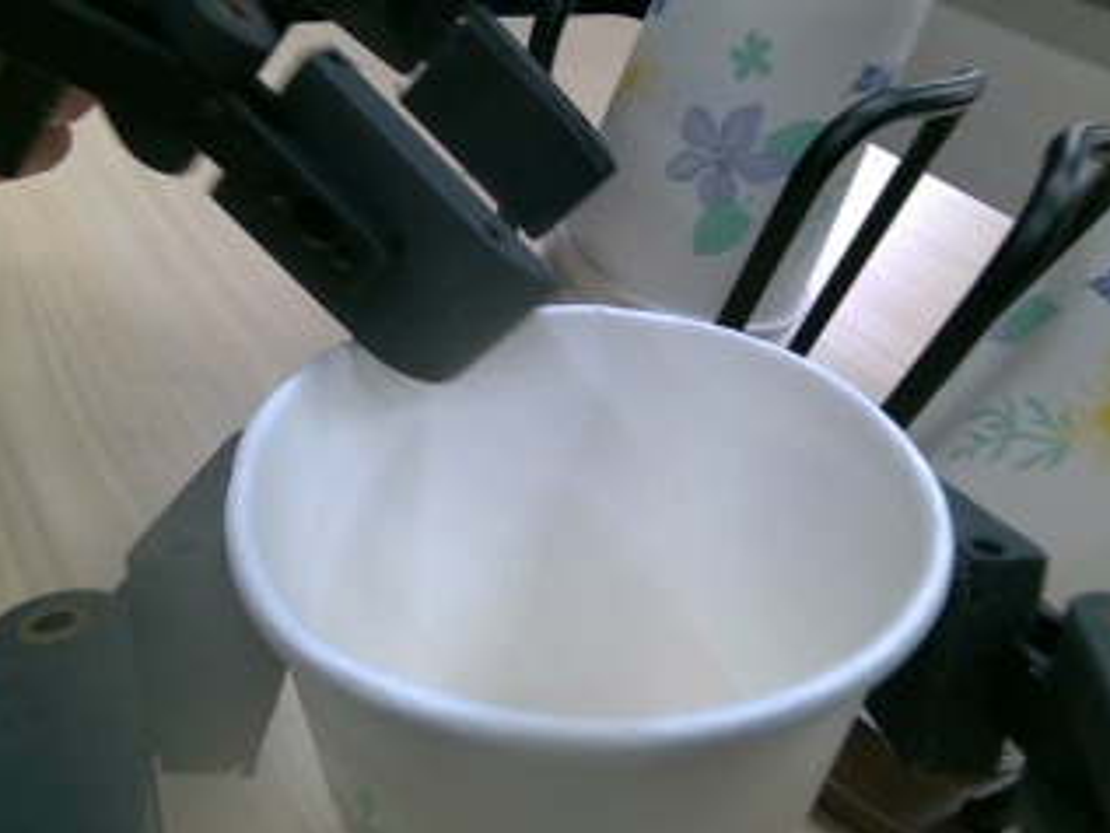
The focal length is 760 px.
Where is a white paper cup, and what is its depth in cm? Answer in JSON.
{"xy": [600, 509], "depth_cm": 10.3}
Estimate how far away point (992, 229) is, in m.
0.437
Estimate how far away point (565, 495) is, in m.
0.104
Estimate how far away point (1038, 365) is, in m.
0.135
